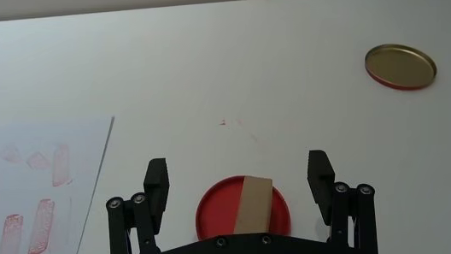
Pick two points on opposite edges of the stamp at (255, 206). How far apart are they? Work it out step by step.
True span ≈ 1.8 cm
Opposite edges: (240, 204), (270, 208)
Apparent span = √((270 - 240)² + (208 - 204)²) = 30 px
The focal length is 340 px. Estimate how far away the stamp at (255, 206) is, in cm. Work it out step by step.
Depth = focal length · true span / apparent span = 340 · 1.8 / 30 = 20.4 cm
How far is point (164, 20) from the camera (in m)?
0.421
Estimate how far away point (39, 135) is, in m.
0.304
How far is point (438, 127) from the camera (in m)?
0.281
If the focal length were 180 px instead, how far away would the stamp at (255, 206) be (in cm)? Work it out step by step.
Depth = focal length · true span / apparent span = 180 · 1.8 / 30 = 10.8 cm
